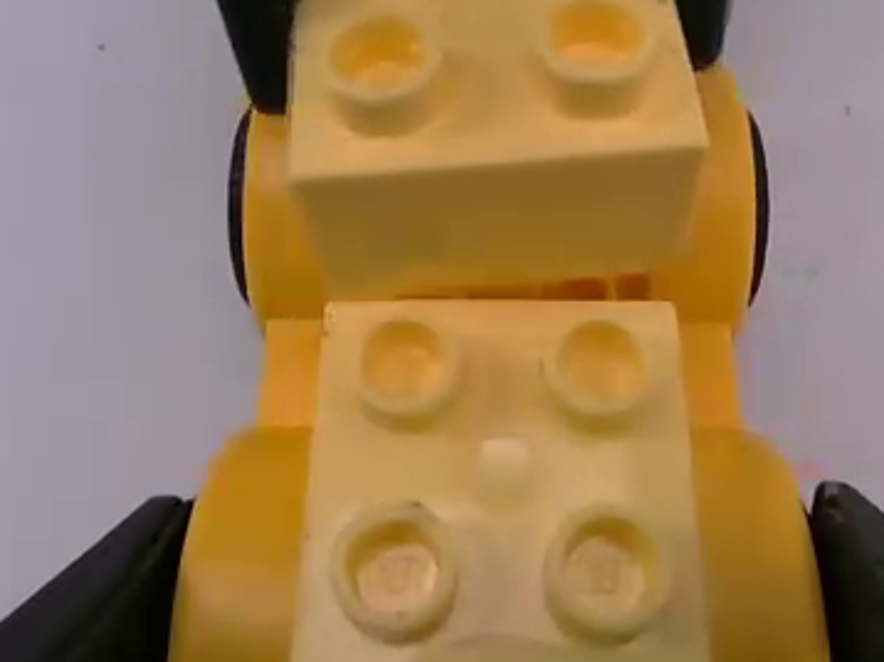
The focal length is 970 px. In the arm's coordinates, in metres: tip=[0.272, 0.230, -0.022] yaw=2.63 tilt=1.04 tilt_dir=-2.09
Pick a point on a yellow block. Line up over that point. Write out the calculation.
Yellow block: at (497, 186)
Where the gripper would land: (494, 549)
Offset right in the picture ~ 0.000 m
Offset up in the picture ~ 0.020 m
Picture right, in the arm's axes = (cos(yaw), sin(yaw)) = (cos(2.63), sin(2.63)) = (-0.872, 0.490)
Picture up, in the arm's axes = (-sin(yaw), cos(yaw)) = (-0.490, -0.872)
Move = offset right * picture right + offset up * picture up = 0.000 * (-0.872, 0.490) + 0.020 * (-0.490, -0.872) = (-0.010, -0.017) m
Target = tip + move = (0.272, 0.230) + (-0.010, -0.017) = (0.262, 0.213) m
Length of the move = sqrt((-0.010)**2 + (-0.017)**2) = 0.01972 m
Already lined up (within 0.02 m)? 0.01972 < 0.02, so yes
